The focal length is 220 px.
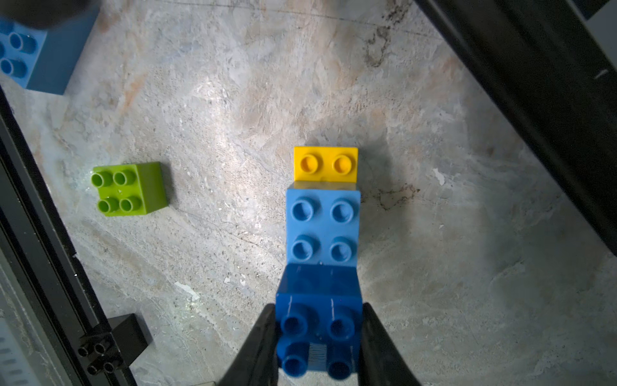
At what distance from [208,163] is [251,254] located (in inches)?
2.81

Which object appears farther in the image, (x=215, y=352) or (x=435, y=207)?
(x=215, y=352)

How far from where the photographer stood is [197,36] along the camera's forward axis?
0.136 metres

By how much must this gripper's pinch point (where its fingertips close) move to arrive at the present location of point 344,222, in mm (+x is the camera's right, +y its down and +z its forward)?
(13, -37, 0)

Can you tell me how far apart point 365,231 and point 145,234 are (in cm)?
17.3

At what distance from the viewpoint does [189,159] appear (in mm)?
155

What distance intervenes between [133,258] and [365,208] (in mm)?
192

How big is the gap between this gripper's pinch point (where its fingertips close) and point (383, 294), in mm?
91

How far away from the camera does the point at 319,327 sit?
0.083 metres

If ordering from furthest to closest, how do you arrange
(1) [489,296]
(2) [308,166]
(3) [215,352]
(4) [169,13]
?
(3) [215,352] > (1) [489,296] > (4) [169,13] > (2) [308,166]

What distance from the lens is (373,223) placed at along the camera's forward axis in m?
0.154

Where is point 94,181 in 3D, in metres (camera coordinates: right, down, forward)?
(-0.143, -0.006, 0.140)

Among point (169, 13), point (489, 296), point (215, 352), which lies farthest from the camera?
point (215, 352)

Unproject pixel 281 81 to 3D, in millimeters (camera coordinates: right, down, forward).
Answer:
(-21, -64, 138)

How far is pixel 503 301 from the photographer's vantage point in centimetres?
15.9

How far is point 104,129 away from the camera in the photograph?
0.510 feet

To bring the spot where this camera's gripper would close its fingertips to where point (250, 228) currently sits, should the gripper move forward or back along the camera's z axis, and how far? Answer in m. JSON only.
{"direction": "forward", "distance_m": 0.068}

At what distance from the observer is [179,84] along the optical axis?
0.144m

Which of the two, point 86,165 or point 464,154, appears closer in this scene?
point 464,154

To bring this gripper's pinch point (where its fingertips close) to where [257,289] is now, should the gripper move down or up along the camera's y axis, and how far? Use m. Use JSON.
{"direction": "down", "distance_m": 0.024}

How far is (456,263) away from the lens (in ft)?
0.511

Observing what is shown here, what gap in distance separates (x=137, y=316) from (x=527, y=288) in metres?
0.316

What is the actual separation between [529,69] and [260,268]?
0.204m

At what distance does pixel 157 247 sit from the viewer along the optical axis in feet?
0.574

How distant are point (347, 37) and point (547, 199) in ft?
0.526

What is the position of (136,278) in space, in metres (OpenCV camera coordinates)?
(-0.151, 0.070, 0.184)

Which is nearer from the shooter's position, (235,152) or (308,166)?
(308,166)
